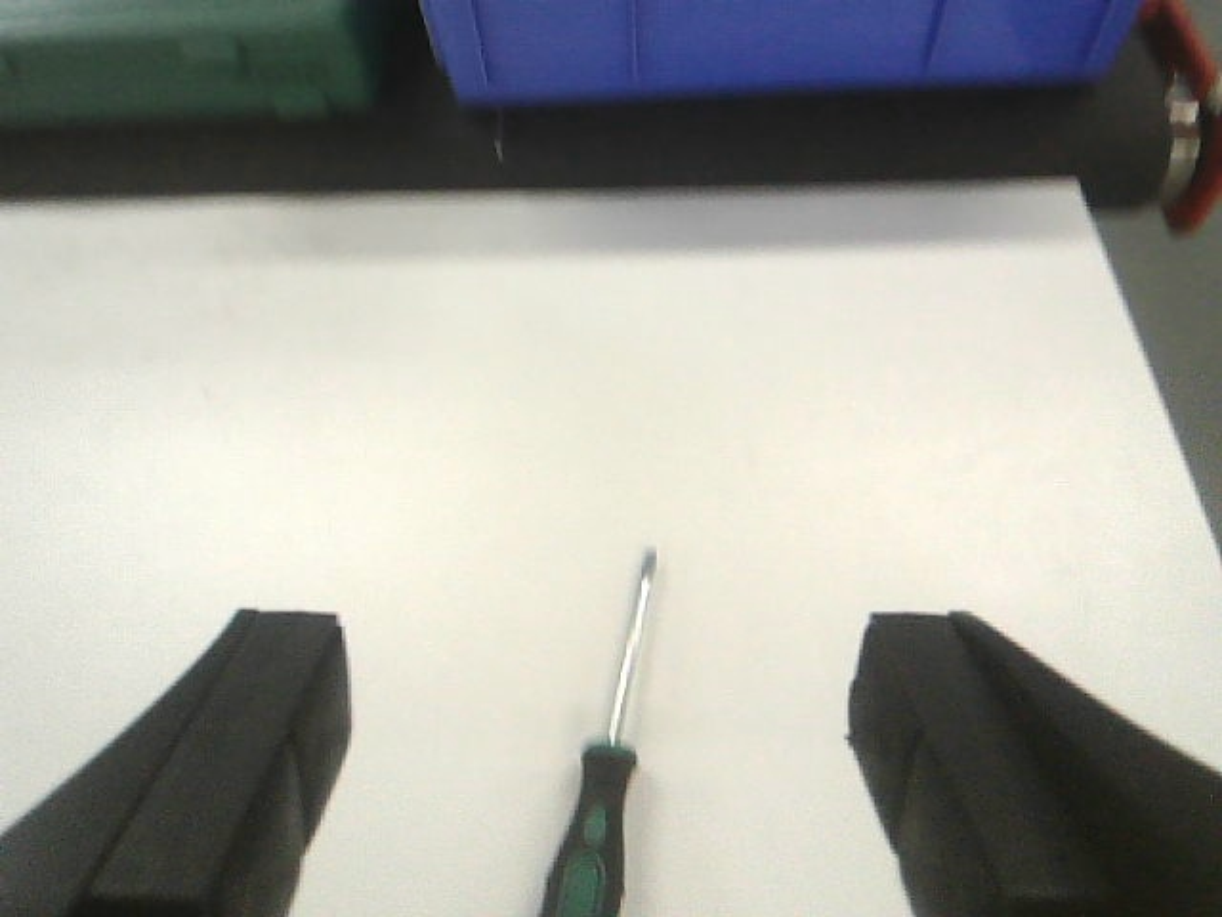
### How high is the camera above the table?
~17.3 inches

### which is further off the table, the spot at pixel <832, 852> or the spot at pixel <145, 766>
the spot at pixel <145, 766>

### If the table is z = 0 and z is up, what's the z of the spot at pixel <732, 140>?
~1.2 inches

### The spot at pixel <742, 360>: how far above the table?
~0.0 inches

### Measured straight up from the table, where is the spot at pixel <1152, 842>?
~14.3 inches

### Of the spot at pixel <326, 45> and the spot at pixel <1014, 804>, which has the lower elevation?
the spot at pixel <326, 45>

